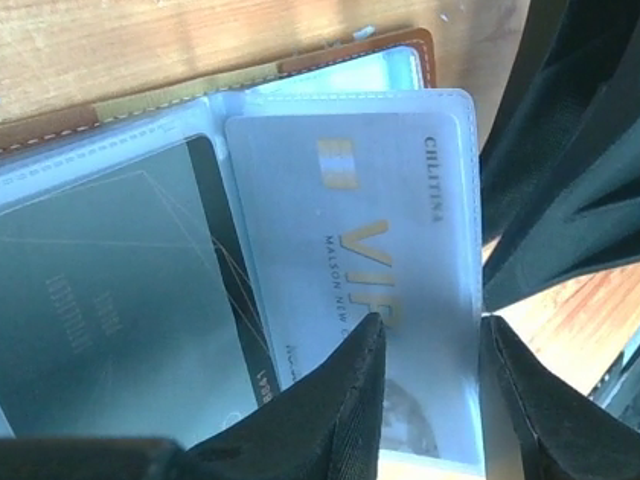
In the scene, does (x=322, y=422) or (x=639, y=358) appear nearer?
(x=322, y=422)

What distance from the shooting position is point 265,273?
0.528ft

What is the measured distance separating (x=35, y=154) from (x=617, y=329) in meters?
0.327

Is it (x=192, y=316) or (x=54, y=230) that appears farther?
(x=192, y=316)

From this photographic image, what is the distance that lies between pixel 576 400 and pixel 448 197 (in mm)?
52

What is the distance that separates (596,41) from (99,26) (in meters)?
0.130

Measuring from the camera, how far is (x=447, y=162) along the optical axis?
4.91 inches

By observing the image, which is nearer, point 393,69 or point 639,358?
point 393,69

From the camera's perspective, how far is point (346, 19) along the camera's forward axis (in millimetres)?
177

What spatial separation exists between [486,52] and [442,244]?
4.68 inches

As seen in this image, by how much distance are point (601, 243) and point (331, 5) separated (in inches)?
3.92

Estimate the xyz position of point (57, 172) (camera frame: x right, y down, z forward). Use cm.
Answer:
(-4.5, -1.2, 12.5)

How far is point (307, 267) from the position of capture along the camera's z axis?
6.05 inches

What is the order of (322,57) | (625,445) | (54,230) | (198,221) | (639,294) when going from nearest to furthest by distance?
(625,445) → (54,230) → (198,221) → (322,57) → (639,294)

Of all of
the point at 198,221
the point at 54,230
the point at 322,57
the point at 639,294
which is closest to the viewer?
the point at 54,230

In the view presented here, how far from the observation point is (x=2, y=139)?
12.6 cm

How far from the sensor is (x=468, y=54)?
0.715ft

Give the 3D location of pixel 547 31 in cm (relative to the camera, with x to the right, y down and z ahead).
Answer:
(6.4, -5.9, 17.8)

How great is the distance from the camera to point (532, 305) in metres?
0.277

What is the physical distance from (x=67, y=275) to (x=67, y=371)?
0.060ft

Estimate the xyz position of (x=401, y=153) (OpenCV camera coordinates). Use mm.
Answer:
(16, -17, 129)

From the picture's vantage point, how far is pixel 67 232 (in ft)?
0.422

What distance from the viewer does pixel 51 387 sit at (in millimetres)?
131
